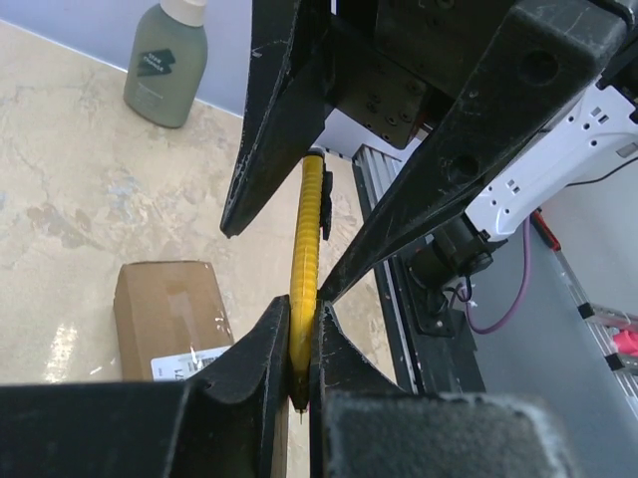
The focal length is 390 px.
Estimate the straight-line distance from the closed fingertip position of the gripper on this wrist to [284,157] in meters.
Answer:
0.06

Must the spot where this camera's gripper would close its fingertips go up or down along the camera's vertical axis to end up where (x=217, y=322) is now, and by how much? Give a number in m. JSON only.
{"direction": "down", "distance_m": 0.042}

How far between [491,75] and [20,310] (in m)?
0.38

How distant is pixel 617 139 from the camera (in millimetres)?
375

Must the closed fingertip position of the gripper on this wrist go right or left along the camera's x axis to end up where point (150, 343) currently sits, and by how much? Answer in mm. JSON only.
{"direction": "left", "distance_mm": 120}

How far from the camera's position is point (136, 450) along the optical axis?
31 millimetres

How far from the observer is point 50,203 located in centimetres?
37.7

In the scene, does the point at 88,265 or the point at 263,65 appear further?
the point at 88,265

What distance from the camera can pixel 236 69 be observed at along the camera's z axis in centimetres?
60.8

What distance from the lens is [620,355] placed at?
2.519ft

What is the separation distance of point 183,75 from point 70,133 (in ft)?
0.48

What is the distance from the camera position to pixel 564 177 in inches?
16.38

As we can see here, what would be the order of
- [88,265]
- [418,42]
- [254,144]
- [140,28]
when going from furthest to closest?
[140,28] → [88,265] → [254,144] → [418,42]

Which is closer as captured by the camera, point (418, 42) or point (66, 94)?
point (418, 42)

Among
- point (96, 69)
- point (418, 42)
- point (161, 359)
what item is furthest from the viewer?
point (96, 69)

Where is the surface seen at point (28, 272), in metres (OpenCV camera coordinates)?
(-0.256, 0.026, 0.331)

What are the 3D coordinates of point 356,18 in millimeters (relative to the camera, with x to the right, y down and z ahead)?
(11, -79, 135)

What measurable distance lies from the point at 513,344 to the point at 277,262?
42.3cm

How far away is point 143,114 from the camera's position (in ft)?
1.65

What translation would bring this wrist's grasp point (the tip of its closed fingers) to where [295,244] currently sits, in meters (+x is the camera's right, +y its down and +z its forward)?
(-0.003, -0.023, 0.002)

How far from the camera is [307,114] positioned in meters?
0.16

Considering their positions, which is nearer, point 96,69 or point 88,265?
point 88,265

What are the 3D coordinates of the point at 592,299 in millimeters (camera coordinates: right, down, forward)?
(665, 142, 956)

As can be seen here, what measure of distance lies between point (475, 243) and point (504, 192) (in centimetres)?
7.3

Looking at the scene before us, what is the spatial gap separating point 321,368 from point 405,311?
48.7 cm

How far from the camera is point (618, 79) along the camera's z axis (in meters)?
0.36

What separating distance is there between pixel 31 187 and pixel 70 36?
0.30 meters
